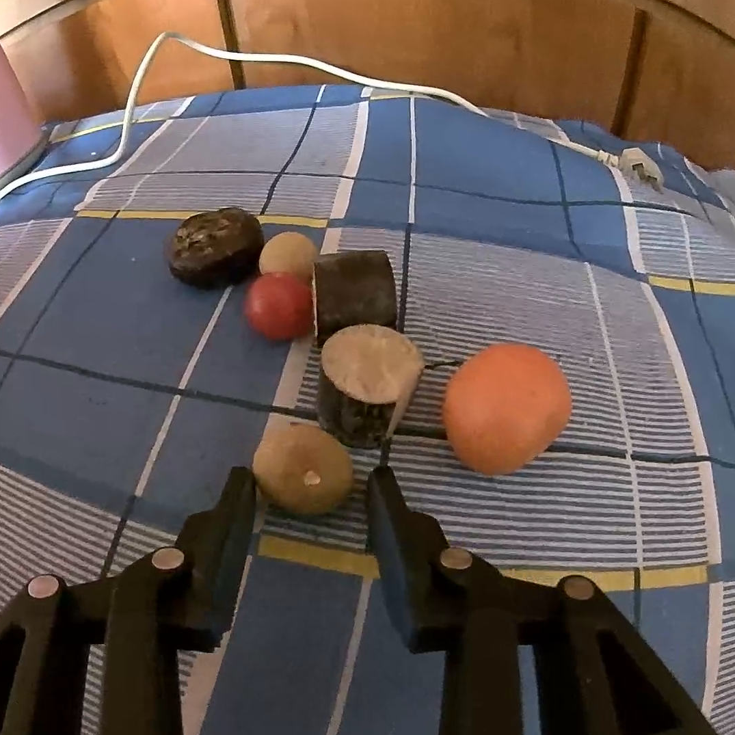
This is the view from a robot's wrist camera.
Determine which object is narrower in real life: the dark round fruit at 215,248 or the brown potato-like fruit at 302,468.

the brown potato-like fruit

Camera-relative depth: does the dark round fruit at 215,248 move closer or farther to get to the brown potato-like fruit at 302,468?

closer

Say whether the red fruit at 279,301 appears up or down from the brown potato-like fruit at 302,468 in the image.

up

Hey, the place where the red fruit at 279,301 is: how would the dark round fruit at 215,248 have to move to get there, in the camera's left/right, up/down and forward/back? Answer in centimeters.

right: 2.9 cm, down: 2.6 cm and back: 2.0 cm

